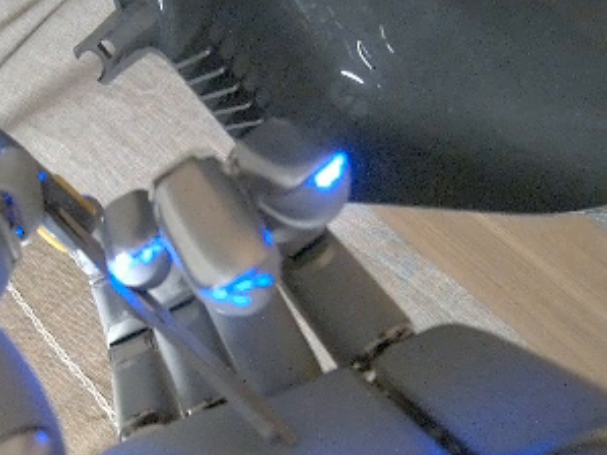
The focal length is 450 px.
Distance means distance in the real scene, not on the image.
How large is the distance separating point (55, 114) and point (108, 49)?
1.418 feet

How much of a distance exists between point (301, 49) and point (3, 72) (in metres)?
0.65

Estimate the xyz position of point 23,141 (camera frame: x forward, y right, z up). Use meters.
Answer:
(0.651, -0.445, 0.135)

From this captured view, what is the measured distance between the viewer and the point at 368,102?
12.47 inches

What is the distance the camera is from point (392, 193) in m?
0.28

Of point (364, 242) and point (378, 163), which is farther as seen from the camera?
point (364, 242)

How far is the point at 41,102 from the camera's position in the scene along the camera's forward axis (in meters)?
0.67

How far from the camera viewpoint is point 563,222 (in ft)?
1.03

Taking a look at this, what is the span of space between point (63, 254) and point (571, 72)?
1.929 feet

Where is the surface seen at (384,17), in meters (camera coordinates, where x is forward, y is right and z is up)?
(0.271, 0.036, 0.098)

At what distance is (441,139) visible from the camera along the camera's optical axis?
27.8 centimetres

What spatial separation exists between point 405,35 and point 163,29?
13.0cm

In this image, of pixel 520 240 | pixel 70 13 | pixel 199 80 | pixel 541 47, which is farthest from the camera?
pixel 70 13

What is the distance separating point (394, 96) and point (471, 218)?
5.23 inches

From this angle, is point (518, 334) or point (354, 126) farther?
point (518, 334)

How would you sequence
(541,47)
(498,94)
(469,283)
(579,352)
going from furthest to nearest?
(469,283), (579,352), (498,94), (541,47)

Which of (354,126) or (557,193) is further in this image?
(354,126)

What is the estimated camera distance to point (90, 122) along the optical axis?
64.3 centimetres

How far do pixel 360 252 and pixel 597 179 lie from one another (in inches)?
13.76

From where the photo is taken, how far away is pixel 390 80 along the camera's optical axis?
299 millimetres

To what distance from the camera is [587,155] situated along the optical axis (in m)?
0.22

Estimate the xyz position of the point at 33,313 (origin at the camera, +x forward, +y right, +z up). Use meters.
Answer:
(0.578, -0.391, -0.113)

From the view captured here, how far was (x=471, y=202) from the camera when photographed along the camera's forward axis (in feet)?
0.81
